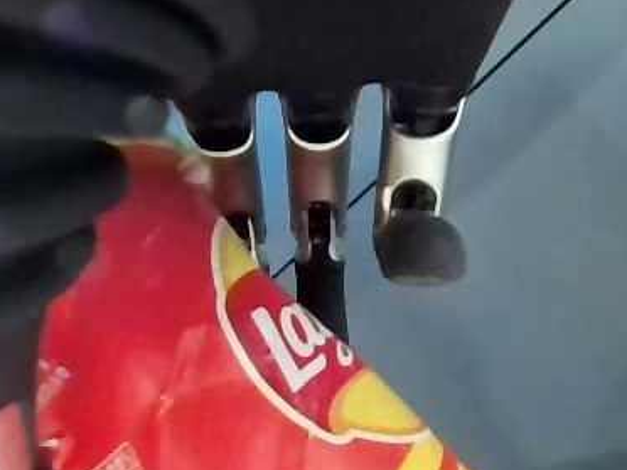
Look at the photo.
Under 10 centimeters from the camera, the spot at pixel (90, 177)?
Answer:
Yes
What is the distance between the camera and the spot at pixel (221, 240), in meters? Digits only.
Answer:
0.101
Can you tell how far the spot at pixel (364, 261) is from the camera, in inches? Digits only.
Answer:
11.3
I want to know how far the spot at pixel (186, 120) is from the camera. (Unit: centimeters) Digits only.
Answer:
12.1
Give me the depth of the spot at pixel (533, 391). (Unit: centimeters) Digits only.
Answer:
25.9
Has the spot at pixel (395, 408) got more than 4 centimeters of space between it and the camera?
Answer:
Yes
